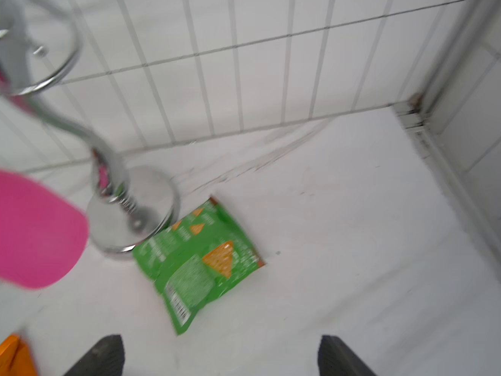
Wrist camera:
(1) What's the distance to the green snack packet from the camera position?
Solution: About 30.5 centimetres.
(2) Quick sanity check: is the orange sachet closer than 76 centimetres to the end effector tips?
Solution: Yes.
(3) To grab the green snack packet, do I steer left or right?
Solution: Left.
